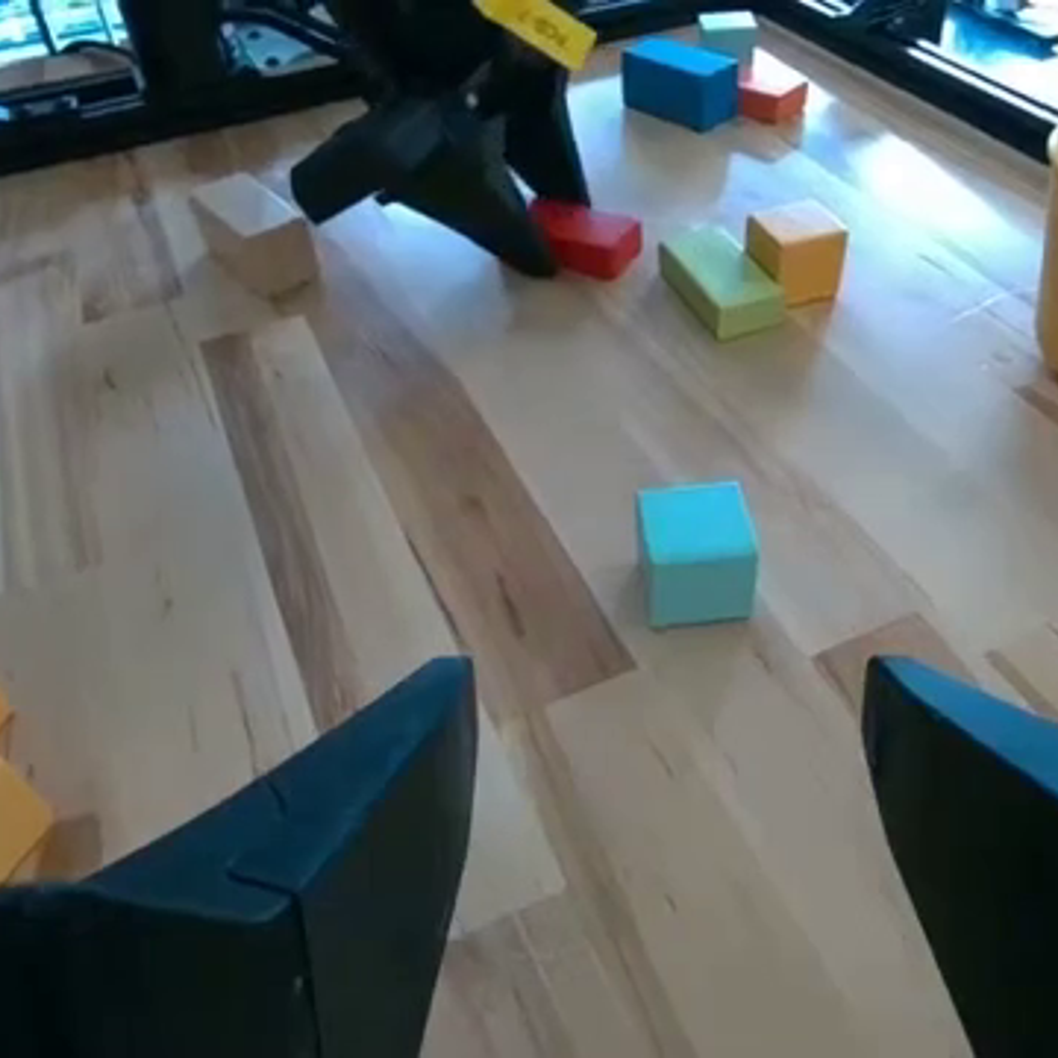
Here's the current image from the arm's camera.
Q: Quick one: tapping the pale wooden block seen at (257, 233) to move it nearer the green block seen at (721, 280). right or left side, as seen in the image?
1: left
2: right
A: 1: left
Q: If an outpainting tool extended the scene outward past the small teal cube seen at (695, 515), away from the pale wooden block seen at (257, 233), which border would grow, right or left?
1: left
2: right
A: 2: right
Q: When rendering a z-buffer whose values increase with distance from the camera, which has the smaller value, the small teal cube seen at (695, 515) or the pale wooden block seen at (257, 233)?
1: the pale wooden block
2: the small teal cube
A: 2: the small teal cube
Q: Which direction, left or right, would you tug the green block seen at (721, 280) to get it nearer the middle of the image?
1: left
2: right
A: 1: left
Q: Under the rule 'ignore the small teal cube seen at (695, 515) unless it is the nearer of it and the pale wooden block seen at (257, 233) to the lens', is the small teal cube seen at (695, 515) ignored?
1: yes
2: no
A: 2: no
